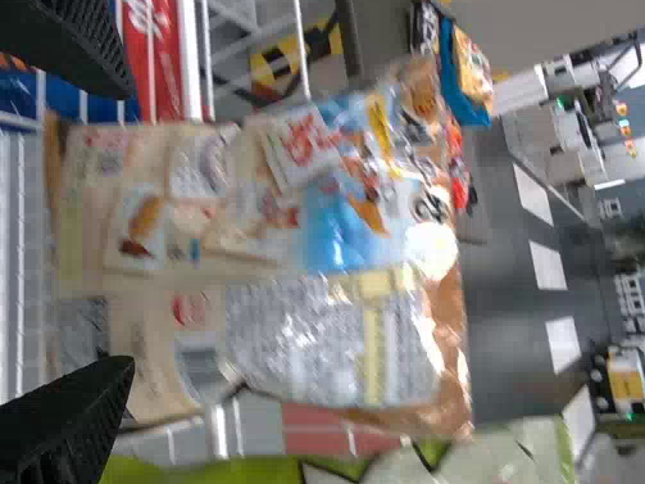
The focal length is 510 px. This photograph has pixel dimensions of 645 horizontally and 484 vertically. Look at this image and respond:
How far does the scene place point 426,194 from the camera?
0.689 ft

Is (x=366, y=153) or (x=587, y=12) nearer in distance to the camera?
(x=366, y=153)

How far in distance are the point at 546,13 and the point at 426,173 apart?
181.4cm

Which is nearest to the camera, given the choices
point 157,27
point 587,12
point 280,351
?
point 280,351

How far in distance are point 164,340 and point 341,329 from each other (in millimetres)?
73

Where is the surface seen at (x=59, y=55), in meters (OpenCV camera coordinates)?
(-0.070, -0.050, 0.134)

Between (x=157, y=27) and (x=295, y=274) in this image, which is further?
(x=157, y=27)

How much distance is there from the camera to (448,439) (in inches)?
8.66

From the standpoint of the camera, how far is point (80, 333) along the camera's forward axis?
0.224 m

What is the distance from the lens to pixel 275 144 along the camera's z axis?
0.726 ft

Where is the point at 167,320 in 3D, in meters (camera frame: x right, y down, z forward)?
(-0.064, 0.032, 0.210)

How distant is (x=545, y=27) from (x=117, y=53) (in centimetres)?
196.9

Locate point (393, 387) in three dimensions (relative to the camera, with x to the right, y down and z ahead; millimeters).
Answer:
(28, 57, 199)

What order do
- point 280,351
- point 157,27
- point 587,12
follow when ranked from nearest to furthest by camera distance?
point 280,351
point 157,27
point 587,12

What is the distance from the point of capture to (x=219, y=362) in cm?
20.4

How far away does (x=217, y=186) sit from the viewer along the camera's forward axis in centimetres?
22.0

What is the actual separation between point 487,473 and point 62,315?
19.9 cm

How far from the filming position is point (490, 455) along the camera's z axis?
0.717 ft

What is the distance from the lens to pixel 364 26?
110.4cm

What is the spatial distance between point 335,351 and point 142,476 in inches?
5.25

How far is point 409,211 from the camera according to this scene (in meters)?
0.206

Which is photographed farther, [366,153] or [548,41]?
[548,41]

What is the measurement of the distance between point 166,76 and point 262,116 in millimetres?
160
